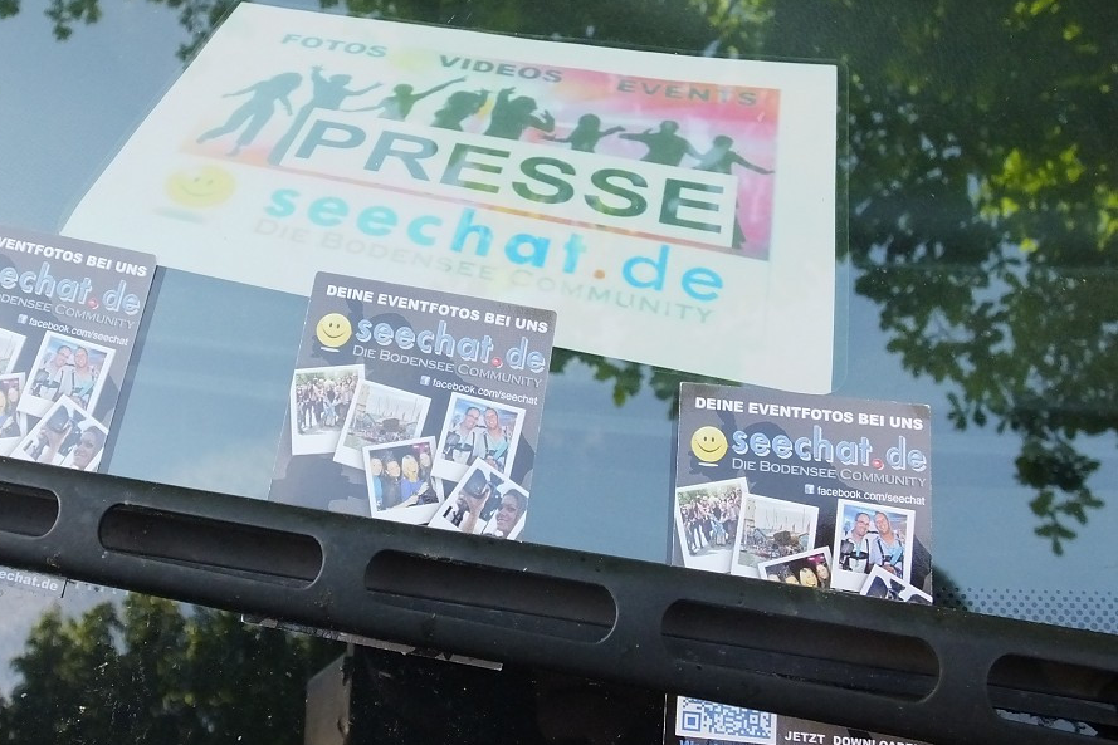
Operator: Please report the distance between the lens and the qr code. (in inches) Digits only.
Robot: 21.6
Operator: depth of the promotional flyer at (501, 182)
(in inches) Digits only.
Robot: 25.7
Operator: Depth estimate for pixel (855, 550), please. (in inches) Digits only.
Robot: 22.2
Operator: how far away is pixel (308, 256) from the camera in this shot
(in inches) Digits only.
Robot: 24.9
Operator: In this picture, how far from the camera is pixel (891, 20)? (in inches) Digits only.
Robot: 27.8
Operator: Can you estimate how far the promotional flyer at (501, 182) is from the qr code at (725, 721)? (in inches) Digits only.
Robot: 9.6
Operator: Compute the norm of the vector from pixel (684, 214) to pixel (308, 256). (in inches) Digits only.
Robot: 6.3
